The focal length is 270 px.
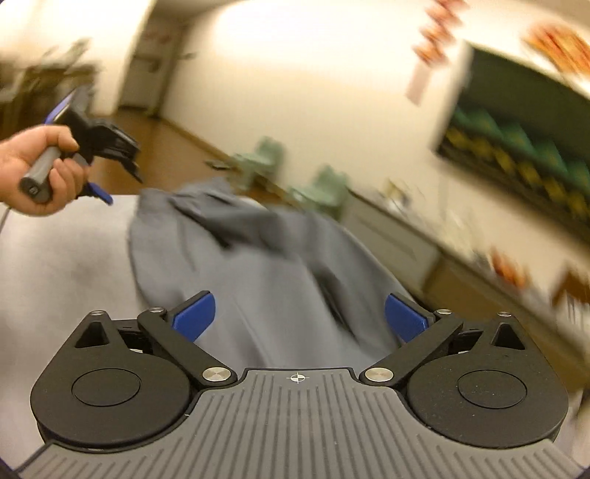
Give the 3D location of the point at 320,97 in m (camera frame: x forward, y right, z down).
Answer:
(2.098, 0.164, -1.171)

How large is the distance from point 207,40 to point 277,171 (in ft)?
9.21

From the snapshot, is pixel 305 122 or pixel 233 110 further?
pixel 233 110

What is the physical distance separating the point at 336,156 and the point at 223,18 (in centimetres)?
309.2

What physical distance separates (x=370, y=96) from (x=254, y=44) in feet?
5.76

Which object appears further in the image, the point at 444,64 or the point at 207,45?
the point at 207,45

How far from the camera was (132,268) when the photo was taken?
1.125 ft

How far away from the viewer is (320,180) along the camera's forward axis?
2.07 meters

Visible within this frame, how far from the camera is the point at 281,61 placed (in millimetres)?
2331

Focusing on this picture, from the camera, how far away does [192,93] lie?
3.48m

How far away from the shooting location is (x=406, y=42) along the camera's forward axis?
1557 mm

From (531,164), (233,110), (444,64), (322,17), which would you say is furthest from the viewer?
(233,110)

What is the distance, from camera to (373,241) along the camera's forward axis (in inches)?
59.55

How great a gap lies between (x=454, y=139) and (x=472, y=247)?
2.123 ft

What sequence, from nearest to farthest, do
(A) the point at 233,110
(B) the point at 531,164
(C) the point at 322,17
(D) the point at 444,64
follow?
(B) the point at 531,164, (D) the point at 444,64, (C) the point at 322,17, (A) the point at 233,110

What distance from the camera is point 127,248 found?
0.37 metres

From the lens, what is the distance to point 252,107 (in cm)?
263.9

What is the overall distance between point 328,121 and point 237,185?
37.06 inches

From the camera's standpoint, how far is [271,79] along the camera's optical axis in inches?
96.03

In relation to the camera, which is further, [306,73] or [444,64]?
[306,73]

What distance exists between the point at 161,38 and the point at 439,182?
16.039 ft

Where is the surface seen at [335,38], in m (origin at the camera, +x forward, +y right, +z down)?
(1.926, 0.303, -1.740)

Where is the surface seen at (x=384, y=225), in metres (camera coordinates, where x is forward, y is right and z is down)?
(1.470, 0.459, -0.061)
